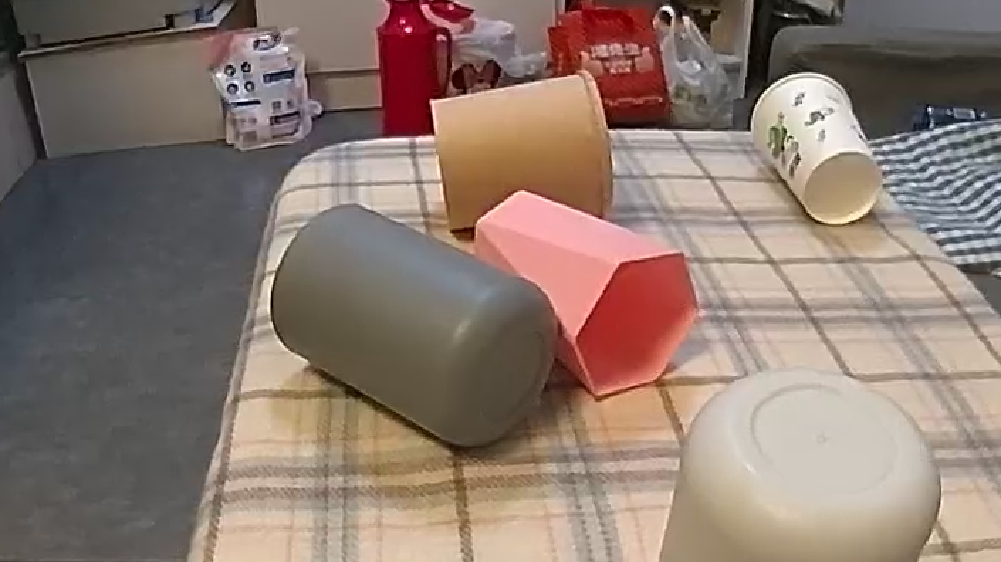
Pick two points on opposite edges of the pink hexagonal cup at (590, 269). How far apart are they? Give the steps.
Physical size ≈ 10.3 cm
Edge pixels: (530, 192), (666, 366)
Size in the image = √((666 - 530)² + (366 - 192)²) = 221 px
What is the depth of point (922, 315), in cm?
41.1
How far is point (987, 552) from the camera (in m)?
0.29
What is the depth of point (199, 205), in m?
1.67
